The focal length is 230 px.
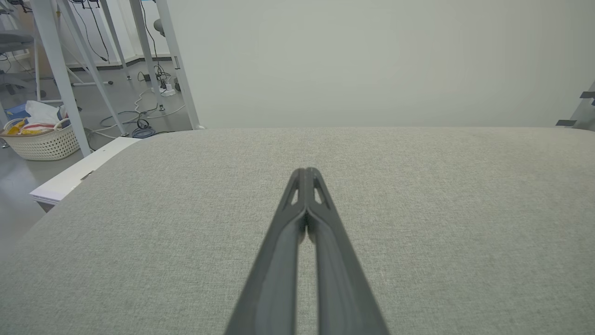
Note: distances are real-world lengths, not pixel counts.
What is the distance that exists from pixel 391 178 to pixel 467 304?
0.512 feet

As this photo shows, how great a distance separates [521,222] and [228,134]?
451 mm

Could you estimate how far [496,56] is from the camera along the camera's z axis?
0.561 m

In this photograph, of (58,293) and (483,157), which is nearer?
(58,293)

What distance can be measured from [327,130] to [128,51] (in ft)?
10.292

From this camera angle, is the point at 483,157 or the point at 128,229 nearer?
the point at 128,229

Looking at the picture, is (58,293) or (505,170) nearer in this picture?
(58,293)

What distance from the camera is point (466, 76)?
0.594 m

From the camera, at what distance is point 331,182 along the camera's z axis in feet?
0.995

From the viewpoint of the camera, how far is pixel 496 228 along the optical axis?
237 mm

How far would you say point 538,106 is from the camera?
2.072 feet

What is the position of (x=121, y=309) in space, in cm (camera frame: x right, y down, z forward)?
(-15.0, 12.9, 18.5)

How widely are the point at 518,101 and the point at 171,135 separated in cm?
92.0

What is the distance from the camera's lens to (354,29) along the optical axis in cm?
54.6

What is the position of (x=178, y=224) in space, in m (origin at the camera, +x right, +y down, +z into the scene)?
(-0.134, 0.074, 0.255)

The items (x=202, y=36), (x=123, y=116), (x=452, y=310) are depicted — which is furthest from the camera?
(x=123, y=116)

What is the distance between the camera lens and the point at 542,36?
1.720 ft

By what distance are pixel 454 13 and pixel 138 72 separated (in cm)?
284.7

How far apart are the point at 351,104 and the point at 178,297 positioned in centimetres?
60.5

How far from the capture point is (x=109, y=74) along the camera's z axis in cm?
240.2

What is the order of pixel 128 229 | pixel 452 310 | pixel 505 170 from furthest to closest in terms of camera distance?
pixel 505 170 → pixel 128 229 → pixel 452 310

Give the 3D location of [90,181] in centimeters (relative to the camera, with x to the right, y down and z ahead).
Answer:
(-32.7, 3.5, 34.8)

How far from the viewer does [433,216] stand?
0.253 meters
